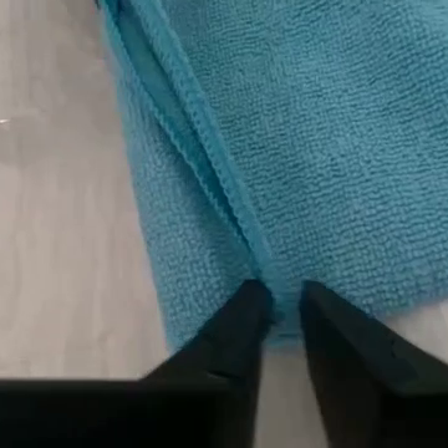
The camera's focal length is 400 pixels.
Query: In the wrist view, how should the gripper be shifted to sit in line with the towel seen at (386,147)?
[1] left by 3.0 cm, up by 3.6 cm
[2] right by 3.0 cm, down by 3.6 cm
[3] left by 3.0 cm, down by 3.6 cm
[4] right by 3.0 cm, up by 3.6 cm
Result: 4
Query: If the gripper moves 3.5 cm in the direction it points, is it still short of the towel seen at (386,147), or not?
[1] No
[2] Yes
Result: 1
